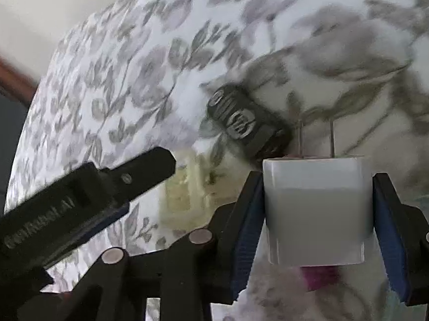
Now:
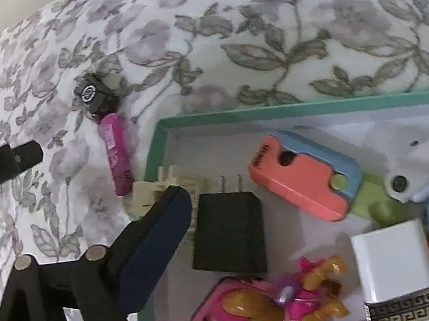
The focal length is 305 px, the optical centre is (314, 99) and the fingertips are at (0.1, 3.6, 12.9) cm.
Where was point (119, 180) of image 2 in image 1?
[312, 271]
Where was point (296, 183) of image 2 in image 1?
out of view
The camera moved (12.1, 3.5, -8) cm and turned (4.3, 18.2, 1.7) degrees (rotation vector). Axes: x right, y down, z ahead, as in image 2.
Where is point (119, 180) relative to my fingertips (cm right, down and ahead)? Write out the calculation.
Match in image 1: (312, 271)
Lens distortion: significant, but it mostly cancels in the depth
Without the rotation = (312, 271) rotated by (-4.3, -18.2, -1.7) degrees = (215, 315)
Parallax in y = 315 - 180 = 135 px
Pixels from centre = 315 - 99 = 216 px
Depth = (focal length × move down - pixels from centre × move ahead) / parallax = (305 × 3.5 - 216 × (-8)) / 135 = (1067.5 - (-1728)) / 135 = 2795.5 / 135 = 20.7 cm
Right of the camera ≈ -16.1 cm
Down from the camera ≈ 6.7 cm
From the fingertips = (right, down, depth) - fingertips = (-16.1, 6.7, 20.7) - (0.1, 3.6, 12.9) = (-16.2, 3.1, 7.8) cm
Between the fingers? no
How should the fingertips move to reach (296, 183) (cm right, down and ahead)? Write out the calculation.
Match in image 1: out of view, so can't triangulate
Depth by eye ≈ 18.3 cm
Right of the camera ≈ -1.1 cm
Down from the camera ≈ 5.2 cm
From the fingertips = (right, down, depth) - fingertips = (-1.1, 5.2, 18.3) - (0.1, 3.6, 12.9) = (-1.2, 1.6, 5.4) cm
Between the fingers? no
